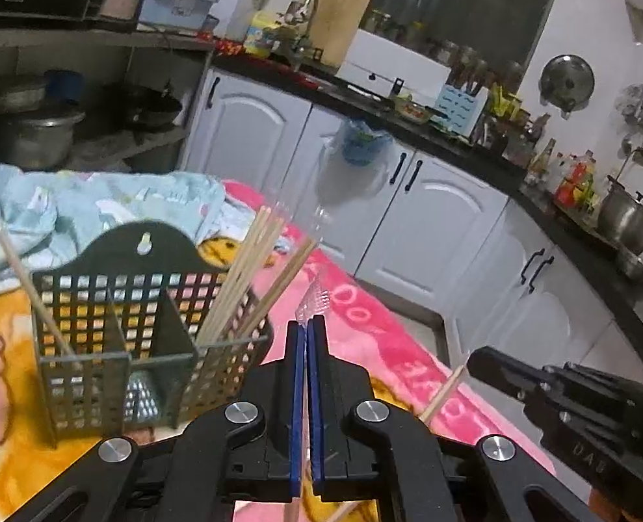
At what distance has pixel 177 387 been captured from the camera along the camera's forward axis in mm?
277

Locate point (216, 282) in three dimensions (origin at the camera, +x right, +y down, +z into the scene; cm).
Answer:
(-8.9, 1.9, 33.5)

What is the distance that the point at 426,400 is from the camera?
0.471 metres

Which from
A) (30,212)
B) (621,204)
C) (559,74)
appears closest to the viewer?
(30,212)

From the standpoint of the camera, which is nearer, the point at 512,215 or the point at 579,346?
the point at 579,346

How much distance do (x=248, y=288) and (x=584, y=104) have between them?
2068 mm

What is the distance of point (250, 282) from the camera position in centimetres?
31.7

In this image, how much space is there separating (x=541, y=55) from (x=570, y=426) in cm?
203.7

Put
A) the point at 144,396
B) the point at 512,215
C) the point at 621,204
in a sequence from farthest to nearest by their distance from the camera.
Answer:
the point at 512,215 > the point at 621,204 > the point at 144,396

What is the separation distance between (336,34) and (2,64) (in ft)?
4.750

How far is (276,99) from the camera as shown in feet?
4.485

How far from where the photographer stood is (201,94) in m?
1.373

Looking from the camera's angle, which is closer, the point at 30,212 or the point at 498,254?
the point at 30,212

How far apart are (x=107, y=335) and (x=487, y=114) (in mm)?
1902

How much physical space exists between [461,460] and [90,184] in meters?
0.639

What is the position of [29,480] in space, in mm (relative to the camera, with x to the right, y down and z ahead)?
(-208, 165, 201)

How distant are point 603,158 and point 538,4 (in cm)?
85.4

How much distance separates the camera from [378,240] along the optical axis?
155.4 cm

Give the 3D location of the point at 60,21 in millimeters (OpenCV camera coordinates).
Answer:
(-531, -489, 583)

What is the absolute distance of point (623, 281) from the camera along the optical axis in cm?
76.5

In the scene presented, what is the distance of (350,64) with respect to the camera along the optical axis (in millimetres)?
1770

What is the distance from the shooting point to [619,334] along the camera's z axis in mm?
635

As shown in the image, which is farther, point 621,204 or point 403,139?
point 403,139
